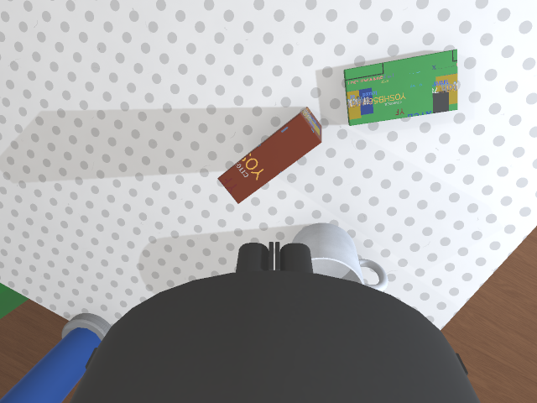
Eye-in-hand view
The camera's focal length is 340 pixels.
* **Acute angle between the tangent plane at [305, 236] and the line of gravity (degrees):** 1°
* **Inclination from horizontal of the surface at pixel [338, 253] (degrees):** 89°
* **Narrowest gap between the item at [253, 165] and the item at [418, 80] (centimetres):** 3 centimeters
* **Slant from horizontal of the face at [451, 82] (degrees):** 0°
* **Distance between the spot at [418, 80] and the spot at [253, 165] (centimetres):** 22 centimeters
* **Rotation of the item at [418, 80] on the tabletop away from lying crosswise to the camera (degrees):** 9°
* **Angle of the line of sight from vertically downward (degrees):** 19°
